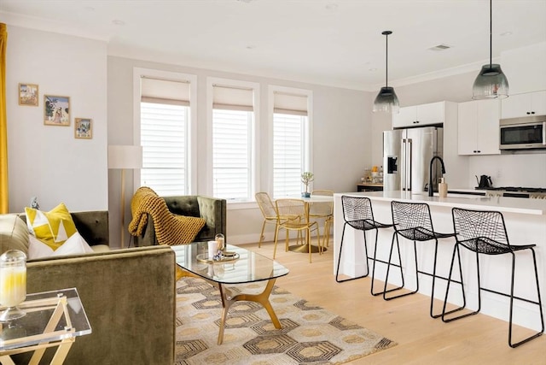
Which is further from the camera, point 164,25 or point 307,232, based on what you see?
point 307,232

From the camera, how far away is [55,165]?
466cm

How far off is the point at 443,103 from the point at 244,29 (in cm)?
324

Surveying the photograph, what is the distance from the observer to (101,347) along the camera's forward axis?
79.8 inches

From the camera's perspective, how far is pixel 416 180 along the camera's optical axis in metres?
6.43

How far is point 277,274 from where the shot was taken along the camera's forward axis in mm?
2943

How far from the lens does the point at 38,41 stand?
14.9 ft

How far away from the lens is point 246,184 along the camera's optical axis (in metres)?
6.72

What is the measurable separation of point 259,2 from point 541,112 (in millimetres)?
3737

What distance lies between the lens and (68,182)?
474 centimetres

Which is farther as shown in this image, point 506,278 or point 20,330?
point 506,278

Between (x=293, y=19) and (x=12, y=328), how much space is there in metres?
3.92

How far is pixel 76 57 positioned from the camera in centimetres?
476

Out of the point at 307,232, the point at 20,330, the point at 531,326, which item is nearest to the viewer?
the point at 20,330

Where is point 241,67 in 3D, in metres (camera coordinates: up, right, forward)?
(1.78, -0.49, 6.43)

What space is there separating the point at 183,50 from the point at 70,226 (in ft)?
9.69

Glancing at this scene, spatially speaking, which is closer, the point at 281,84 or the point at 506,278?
the point at 506,278

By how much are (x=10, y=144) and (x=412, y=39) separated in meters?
4.73

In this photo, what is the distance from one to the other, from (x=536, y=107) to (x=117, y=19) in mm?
5066

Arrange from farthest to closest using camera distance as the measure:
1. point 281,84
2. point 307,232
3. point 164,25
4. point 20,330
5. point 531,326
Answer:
1. point 281,84
2. point 307,232
3. point 164,25
4. point 531,326
5. point 20,330

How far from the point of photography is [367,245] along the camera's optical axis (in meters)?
4.61

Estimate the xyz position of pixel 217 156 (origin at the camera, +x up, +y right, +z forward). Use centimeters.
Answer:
(41, -85, 640)

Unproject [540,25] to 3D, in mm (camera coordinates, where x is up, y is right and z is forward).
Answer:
(1726, 2941, 4570)
